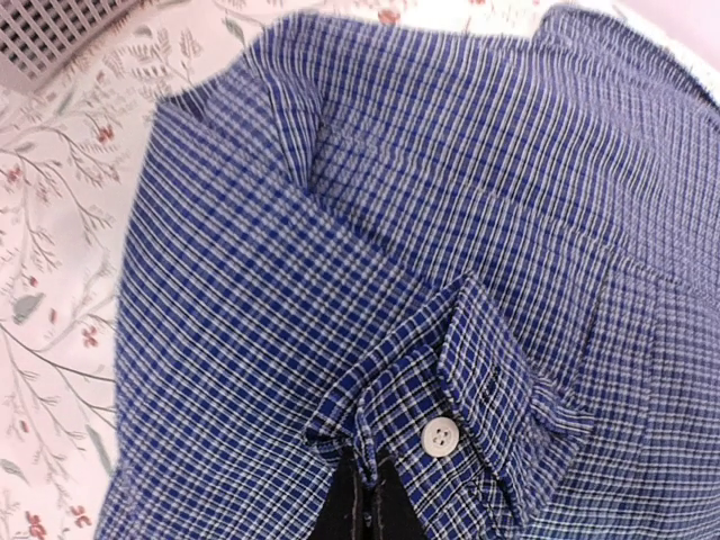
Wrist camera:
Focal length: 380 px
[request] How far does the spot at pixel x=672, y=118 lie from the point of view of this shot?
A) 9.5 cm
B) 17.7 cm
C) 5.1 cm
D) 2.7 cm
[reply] B) 17.7 cm
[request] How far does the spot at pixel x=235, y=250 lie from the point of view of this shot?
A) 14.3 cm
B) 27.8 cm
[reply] A) 14.3 cm
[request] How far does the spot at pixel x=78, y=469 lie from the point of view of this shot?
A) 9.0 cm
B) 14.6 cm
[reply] B) 14.6 cm
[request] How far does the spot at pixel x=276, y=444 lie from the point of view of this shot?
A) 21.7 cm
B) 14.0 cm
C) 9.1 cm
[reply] B) 14.0 cm
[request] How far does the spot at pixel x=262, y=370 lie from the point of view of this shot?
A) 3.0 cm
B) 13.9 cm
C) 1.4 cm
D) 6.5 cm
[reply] B) 13.9 cm
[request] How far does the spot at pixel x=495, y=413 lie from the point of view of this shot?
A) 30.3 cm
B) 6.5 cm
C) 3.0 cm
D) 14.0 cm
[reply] D) 14.0 cm
